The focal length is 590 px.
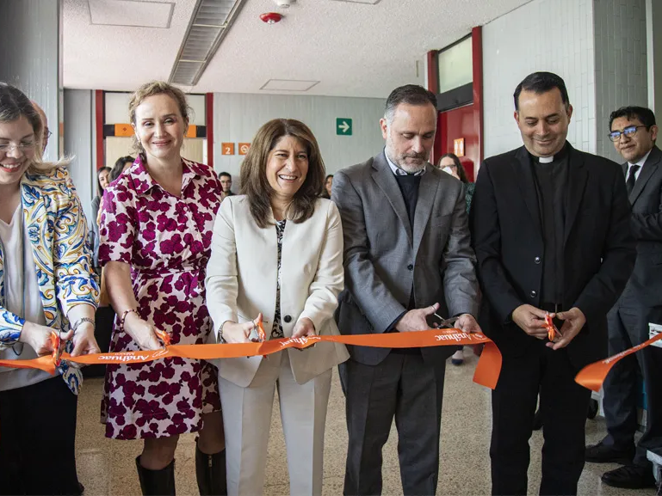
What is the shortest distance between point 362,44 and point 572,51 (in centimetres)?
289

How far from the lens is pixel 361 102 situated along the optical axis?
12.2m

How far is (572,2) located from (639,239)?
3.48 metres

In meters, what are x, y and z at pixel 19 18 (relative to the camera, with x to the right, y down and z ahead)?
(-2.23, -1.65, 4.15)

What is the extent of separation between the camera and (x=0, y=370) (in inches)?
66.6

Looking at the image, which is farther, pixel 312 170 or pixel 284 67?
pixel 284 67

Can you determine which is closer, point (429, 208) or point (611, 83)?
point (429, 208)

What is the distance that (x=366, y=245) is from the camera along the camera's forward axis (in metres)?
2.20

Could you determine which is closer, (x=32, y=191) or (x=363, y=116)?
(x=32, y=191)

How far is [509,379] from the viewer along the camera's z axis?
229 cm

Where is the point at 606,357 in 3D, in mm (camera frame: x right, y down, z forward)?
(1067, 424, 2353)

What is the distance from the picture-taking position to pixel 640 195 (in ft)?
10.7

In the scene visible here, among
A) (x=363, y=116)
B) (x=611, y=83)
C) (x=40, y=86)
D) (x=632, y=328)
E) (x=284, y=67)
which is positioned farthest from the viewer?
(x=363, y=116)

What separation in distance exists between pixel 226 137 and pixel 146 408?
390 inches

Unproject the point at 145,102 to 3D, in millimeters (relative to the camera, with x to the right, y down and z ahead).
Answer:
(-642, -502, 2017)

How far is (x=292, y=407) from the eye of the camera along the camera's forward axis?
2010 mm

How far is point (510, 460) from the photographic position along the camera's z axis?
7.62ft

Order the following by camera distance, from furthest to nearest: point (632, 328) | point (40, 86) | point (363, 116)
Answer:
point (363, 116) > point (40, 86) > point (632, 328)

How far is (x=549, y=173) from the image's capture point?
90.7 inches

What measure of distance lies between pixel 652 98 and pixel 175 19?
16.1 ft

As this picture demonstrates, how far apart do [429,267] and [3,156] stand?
1.45 metres

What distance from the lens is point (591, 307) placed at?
2.20 m

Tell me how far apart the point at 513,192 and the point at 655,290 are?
1.45 m
